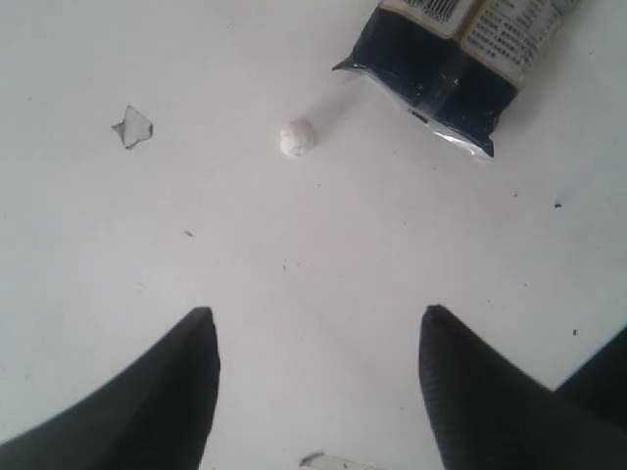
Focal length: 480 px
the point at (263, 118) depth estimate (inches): 10.9
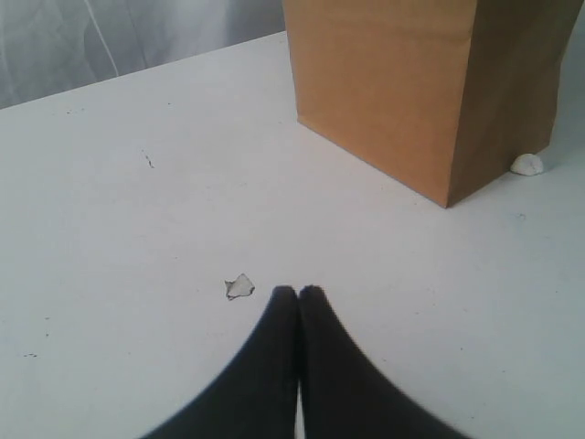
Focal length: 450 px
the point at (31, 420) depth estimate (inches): 10.3
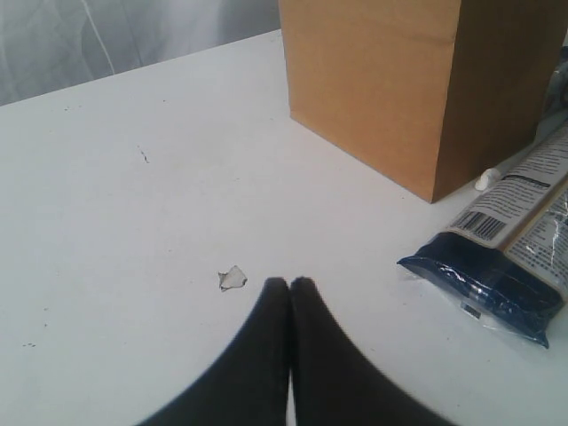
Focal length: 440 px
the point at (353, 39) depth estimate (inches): 13.4
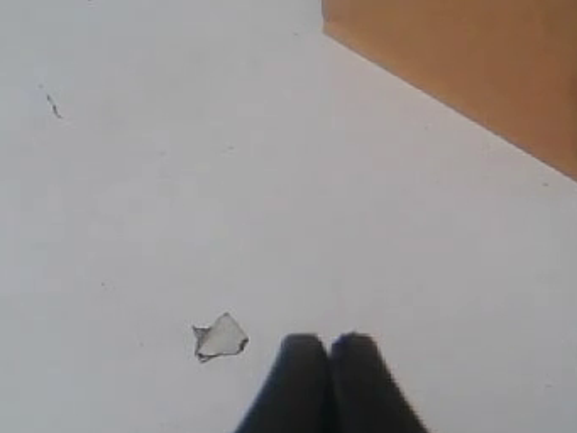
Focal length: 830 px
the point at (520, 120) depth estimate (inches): 14.9
